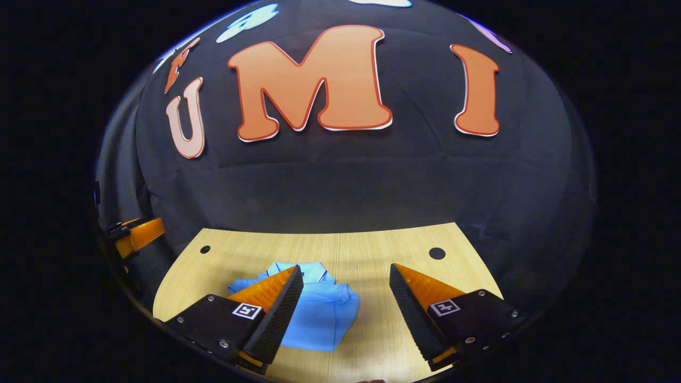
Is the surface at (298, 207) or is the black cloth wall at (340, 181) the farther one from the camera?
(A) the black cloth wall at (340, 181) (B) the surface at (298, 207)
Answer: (B) the surface at (298, 207)
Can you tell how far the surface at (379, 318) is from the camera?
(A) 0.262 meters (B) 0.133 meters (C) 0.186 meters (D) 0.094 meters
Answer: (A) 0.262 meters
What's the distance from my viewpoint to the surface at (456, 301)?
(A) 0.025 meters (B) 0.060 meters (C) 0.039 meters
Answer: (B) 0.060 meters
